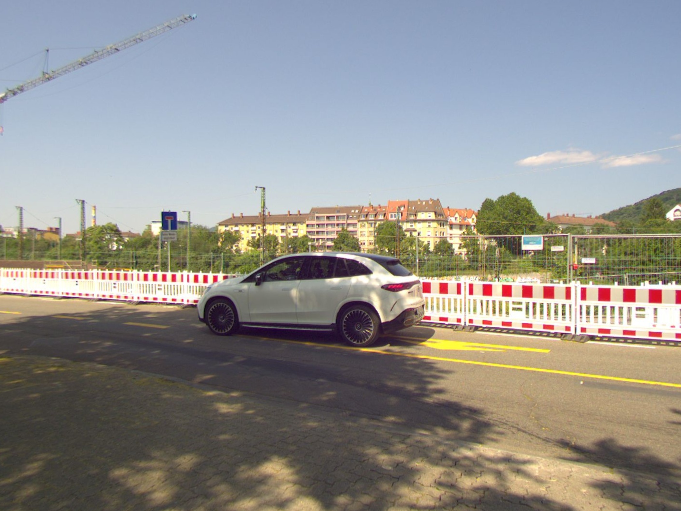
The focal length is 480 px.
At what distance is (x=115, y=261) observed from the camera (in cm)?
5461

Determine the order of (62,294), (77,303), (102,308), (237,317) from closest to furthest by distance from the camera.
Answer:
(237,317)
(102,308)
(77,303)
(62,294)

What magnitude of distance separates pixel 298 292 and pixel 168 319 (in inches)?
182

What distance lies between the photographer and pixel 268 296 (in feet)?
30.8

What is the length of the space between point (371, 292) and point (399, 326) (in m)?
0.76

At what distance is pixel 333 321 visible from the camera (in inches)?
349

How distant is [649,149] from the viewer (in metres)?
32.3

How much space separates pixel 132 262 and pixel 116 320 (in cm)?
4833

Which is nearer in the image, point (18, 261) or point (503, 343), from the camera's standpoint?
point (503, 343)

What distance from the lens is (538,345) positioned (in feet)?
29.1

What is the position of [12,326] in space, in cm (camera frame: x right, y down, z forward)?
(-779, 163, 1112)

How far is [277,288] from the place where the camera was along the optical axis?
30.6 ft

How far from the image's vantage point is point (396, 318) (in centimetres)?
848

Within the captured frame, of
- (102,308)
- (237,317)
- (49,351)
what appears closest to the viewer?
(49,351)

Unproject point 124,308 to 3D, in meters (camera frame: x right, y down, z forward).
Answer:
(-6.57, 1.56, 14.35)

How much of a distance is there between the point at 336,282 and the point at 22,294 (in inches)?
684

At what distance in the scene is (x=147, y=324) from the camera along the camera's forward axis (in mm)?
11186

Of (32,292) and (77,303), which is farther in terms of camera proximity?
(32,292)

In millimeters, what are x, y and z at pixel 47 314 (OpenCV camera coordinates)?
(-8347, 1599, 13375)

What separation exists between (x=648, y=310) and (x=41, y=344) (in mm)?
11560

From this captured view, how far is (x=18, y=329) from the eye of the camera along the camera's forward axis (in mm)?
10687

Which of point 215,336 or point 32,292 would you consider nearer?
point 215,336

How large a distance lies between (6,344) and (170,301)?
627 centimetres
